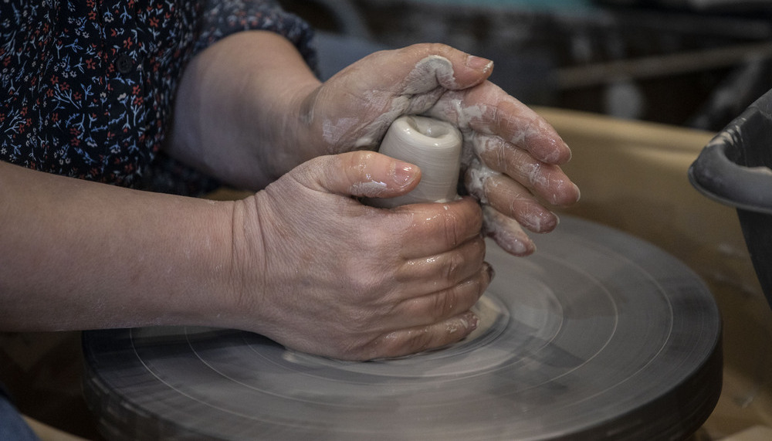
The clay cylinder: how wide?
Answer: About 4.6 centimeters.
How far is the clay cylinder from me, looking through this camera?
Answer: About 58.7 centimeters.
